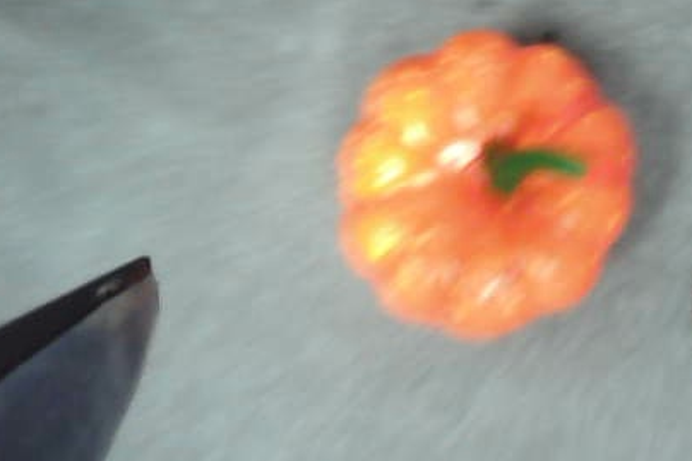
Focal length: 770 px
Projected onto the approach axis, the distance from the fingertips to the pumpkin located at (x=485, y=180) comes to 6.1 cm.
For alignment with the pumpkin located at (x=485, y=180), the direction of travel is right.
